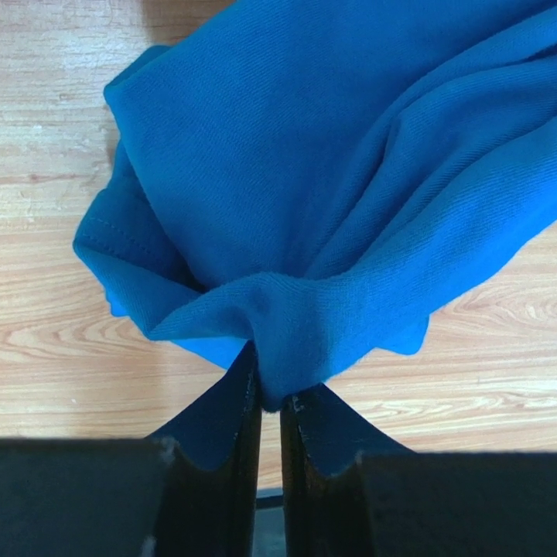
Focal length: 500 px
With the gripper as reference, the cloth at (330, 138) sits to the right.
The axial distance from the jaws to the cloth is 0.054 m.
